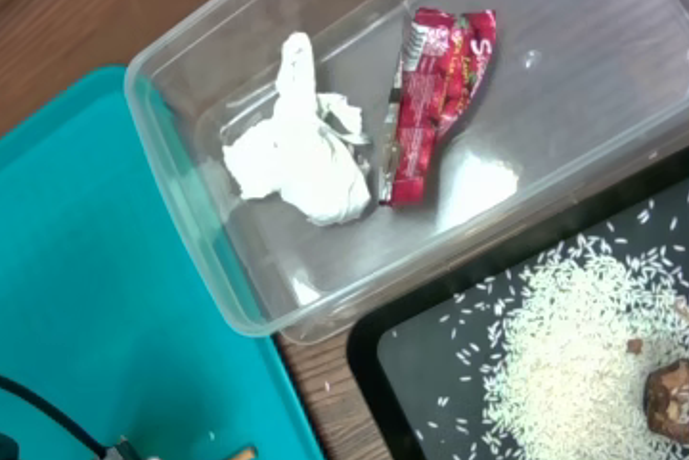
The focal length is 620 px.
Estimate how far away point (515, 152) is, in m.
0.38
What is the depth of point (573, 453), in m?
0.36
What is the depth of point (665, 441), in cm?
34.7
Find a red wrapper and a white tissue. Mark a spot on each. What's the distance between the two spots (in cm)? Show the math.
Red wrapper: at (450, 41), depth ≈ 37.9 cm
White tissue: at (288, 158), depth ≈ 39.3 cm
Gap in the image plane ≈ 12.1 cm
Depth gap = 39.3 - 37.9 = 1.4 cm
Total distance = √(gap in the image plane² + depth gap²) = √(12.1² + 1.4²) = 12.2 cm
